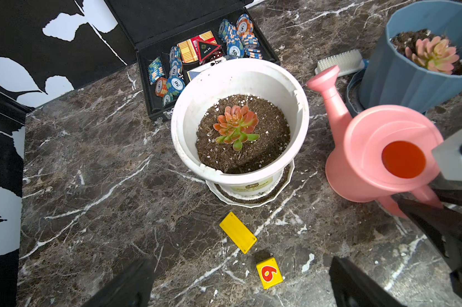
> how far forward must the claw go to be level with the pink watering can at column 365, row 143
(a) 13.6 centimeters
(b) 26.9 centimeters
a
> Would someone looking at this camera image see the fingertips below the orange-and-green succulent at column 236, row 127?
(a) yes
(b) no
a
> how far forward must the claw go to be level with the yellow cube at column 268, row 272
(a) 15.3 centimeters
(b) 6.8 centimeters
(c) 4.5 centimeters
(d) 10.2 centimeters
d
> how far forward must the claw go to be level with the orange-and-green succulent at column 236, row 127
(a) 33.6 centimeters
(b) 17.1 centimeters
b
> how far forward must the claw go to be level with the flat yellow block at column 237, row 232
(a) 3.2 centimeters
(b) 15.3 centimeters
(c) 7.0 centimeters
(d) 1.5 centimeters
b
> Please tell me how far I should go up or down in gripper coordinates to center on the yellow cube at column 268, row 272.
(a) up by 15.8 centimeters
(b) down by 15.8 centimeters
b
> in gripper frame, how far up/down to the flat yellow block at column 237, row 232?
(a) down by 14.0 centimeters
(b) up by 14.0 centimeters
a
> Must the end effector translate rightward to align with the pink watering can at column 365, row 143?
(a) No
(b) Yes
b
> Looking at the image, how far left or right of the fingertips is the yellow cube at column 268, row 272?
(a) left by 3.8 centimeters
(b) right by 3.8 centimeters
b
